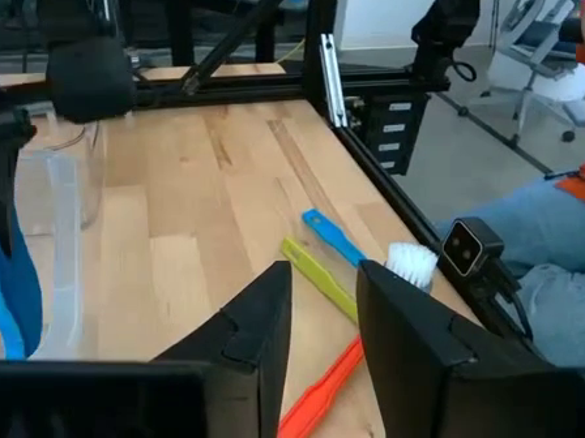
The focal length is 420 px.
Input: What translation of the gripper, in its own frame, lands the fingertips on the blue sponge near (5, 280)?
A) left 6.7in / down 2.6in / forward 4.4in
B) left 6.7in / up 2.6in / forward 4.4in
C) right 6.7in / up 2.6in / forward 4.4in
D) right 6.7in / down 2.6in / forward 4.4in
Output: A) left 6.7in / down 2.6in / forward 4.4in
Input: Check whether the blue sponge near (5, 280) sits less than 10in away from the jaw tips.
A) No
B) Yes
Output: B) Yes
